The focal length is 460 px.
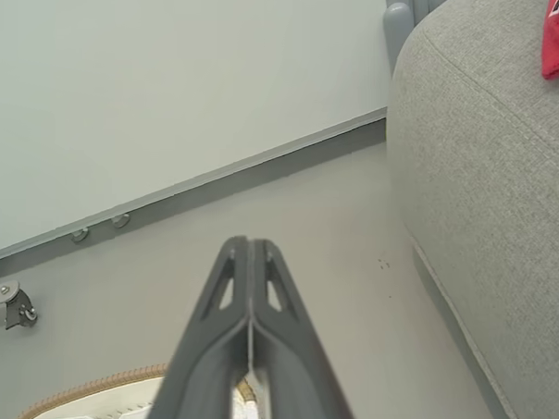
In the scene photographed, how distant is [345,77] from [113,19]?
1.151 ft

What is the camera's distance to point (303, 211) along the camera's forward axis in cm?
74.9

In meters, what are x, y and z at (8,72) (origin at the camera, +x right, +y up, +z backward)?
(-0.387, 0.197, -0.610)

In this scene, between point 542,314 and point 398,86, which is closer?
point 542,314

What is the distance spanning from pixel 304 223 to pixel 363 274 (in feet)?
0.461

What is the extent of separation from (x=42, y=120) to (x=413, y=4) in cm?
57.5

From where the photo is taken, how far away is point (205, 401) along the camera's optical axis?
65mm

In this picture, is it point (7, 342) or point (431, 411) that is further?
point (7, 342)

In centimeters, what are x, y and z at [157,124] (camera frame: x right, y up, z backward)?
(-19.3, 13.5, -70.6)

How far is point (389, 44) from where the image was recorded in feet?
2.249

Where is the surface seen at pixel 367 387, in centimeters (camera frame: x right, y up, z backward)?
(9.9, -20.1, -52.1)

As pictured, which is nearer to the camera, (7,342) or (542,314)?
(542,314)

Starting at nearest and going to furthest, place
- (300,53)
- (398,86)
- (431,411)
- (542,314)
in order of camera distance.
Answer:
(542,314) → (398,86) → (431,411) → (300,53)

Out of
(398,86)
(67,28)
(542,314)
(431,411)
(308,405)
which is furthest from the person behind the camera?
(67,28)

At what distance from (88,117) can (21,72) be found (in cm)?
11.1

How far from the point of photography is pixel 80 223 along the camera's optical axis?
0.800 meters

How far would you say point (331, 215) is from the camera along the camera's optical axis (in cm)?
72.4

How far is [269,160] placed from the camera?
0.786 m

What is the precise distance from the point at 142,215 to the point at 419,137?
0.631m

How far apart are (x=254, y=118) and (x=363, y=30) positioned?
20.5cm

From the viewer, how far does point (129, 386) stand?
0.448 metres

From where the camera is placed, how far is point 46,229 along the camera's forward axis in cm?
79.5

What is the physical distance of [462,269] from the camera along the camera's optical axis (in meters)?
0.357
